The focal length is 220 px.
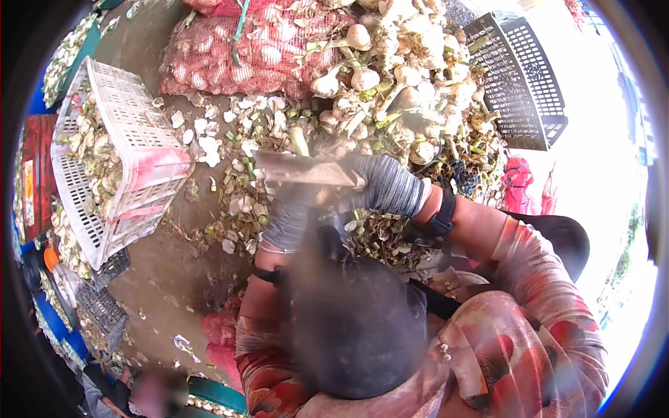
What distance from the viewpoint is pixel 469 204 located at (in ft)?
0.863

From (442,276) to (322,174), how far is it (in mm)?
285

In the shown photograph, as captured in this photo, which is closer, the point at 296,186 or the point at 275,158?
the point at 275,158

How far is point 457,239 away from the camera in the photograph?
0.882 ft

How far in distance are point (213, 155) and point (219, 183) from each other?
8.0 centimetres

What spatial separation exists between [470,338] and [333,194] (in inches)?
11.25

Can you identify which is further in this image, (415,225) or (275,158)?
(415,225)

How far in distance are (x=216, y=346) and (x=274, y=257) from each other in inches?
16.51

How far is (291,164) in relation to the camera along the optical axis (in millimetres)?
234

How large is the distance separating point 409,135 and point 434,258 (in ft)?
1.444

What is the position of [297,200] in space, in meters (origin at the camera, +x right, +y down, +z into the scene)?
(-0.056, -0.017, 0.304)

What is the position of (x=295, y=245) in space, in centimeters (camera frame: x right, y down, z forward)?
(-6.2, 4.8, 31.7)

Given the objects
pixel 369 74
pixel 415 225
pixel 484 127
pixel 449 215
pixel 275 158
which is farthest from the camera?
pixel 484 127

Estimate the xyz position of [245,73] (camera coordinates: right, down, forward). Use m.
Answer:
(-0.180, -0.278, 0.331)

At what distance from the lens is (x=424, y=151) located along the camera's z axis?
47.9 cm

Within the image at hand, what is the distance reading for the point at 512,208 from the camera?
2.007 ft

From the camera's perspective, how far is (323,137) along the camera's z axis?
1.664ft

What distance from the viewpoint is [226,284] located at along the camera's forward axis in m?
0.600

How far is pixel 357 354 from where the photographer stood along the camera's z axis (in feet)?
0.460

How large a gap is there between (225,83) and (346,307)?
468 mm

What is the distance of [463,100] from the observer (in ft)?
1.177

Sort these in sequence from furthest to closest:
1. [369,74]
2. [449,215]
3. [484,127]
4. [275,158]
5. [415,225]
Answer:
[484,127] → [369,74] → [415,225] → [449,215] → [275,158]
